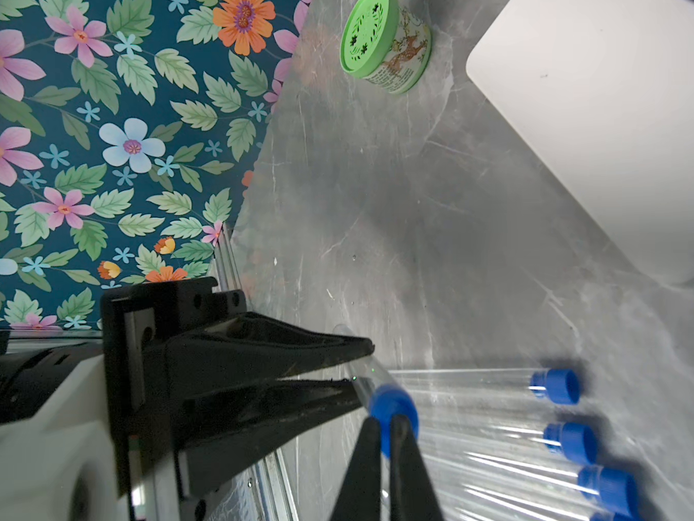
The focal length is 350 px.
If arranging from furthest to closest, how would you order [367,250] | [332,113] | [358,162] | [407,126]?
[332,113]
[358,162]
[367,250]
[407,126]

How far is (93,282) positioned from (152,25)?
18.37 inches

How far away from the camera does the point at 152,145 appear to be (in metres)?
0.61

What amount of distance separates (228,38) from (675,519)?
68.4 centimetres

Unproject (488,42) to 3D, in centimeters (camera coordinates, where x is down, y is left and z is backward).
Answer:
(-10.4, -7.3, -16.6)

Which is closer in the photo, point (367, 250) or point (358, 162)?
point (367, 250)

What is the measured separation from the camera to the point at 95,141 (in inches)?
23.11

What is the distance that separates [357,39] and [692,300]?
0.28m

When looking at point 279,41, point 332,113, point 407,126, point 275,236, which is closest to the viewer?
point 407,126

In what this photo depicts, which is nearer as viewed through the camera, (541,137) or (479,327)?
(541,137)

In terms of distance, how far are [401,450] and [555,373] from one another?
0.411 feet

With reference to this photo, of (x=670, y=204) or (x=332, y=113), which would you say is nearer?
(x=670, y=204)

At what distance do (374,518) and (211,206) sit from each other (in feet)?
2.33

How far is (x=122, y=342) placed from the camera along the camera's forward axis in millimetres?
124

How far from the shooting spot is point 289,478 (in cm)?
38.0

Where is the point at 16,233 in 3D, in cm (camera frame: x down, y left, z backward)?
(-4.5, 55.5, -63.2)

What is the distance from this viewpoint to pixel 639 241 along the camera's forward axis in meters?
0.11

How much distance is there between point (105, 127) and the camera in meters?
0.58

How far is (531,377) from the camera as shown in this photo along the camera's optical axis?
0.18 m

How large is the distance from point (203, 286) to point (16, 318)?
793 mm

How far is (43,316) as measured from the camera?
0.73 metres

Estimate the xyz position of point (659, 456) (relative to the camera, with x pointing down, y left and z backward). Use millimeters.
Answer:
(76, -131, -139)

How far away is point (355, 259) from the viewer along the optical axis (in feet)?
1.09
